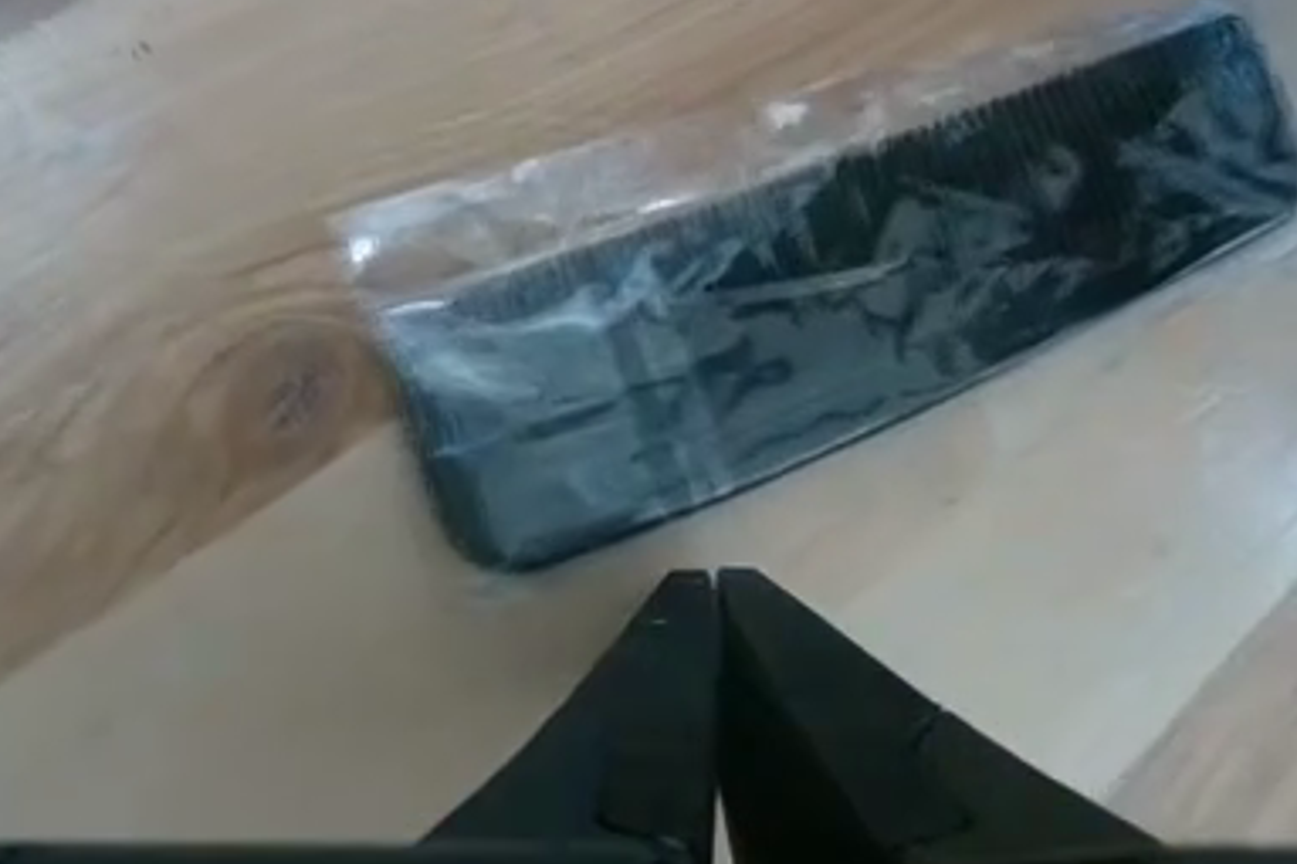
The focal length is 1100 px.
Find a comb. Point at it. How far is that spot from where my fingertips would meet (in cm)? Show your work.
Where the fingertips would meet: pixel (728, 615), depth: about 11.0 cm
Comb: pixel (841, 245), depth: about 12.2 cm
Ahead = object depth - fingertip depth = 12.2 - 11.0 = 1.2 cm
Right of the fingertips: about 1.4 cm
Down from the fingertips: about -3.9 cm
Straight-line distance = sqrt(ahead^2 + right^2 + down^2) = sqrt(1.2^2 + 1.4^2 + (-3.9)^2) = 4.3 cm
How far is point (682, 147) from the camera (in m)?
0.12
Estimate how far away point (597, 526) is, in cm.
10.9
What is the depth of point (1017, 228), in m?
0.13
